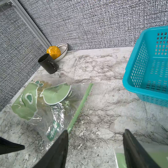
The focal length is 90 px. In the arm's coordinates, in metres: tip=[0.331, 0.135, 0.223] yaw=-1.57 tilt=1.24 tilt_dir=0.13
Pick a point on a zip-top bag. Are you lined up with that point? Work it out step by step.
Zip-top bag: at (51, 94)
Where the gripper would land if it went straight down: (125, 160)
Error right in the picture ≈ -0.207 m
Error up in the picture ≈ 0.167 m
Picture right, in the arm's axes = (cos(yaw), sin(yaw)) = (cos(-1.57), sin(-1.57)) = (0.001, -1.000)
Picture up, in the arm's axes = (-sin(yaw), cos(yaw)) = (1.000, 0.001)
Move = error right × picture right + error up × picture up = -0.207 × (0.001, -1.000) + 0.167 × (1.000, 0.001) = (0.167, 0.207) m
Target = tip + move = (0.331, 0.135) + (0.167, 0.207) = (0.498, 0.342) m
Length of the move = √(0.167² + 0.207²) = 0.266 m
Lined up (within 0.02 m)? 0.266 ≥ 0.02, so no
